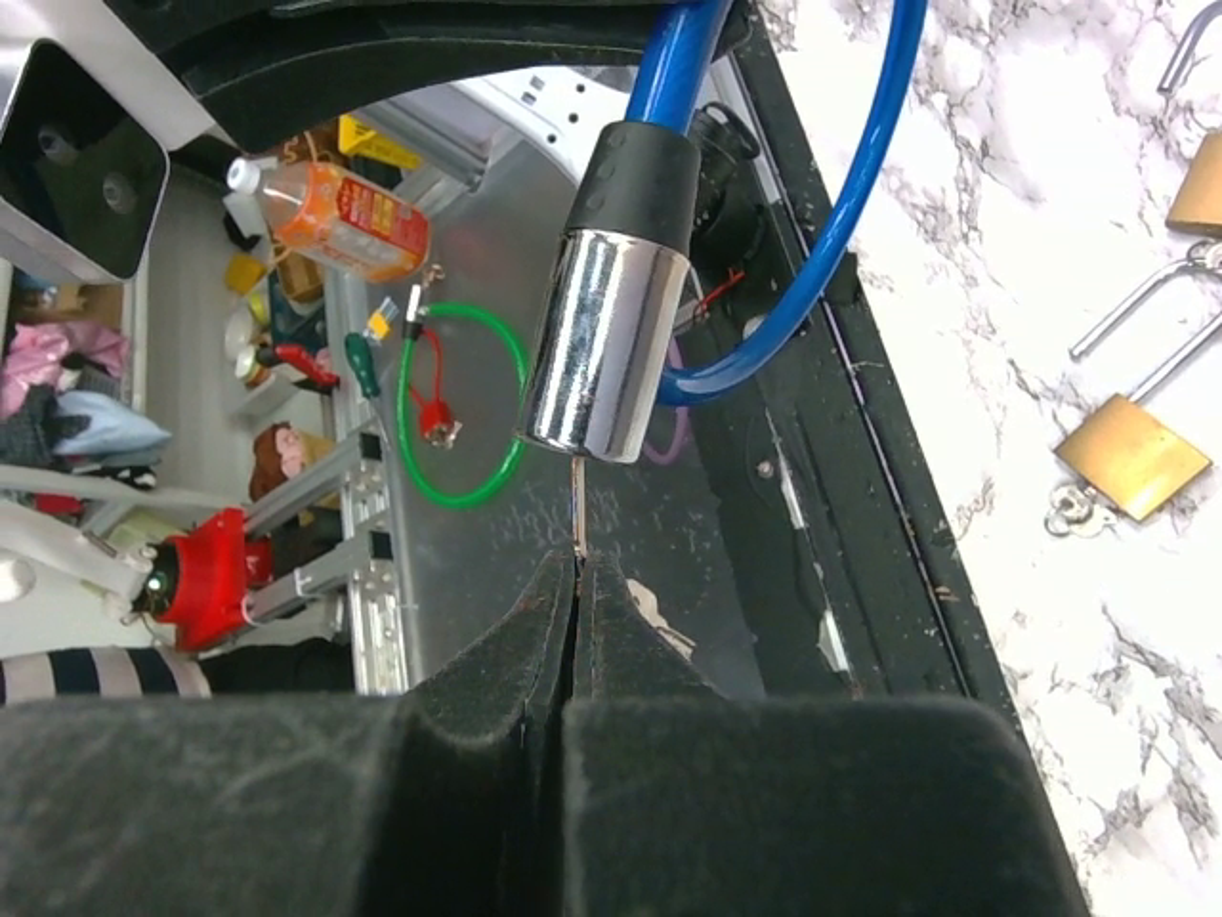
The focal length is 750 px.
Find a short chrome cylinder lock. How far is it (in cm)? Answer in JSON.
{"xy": [621, 268], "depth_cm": 12.7}
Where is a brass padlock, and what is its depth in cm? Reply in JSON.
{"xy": [1135, 459], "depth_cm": 39.1}
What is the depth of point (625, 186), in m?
0.127
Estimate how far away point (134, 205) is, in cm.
18.5
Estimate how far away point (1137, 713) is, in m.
0.385
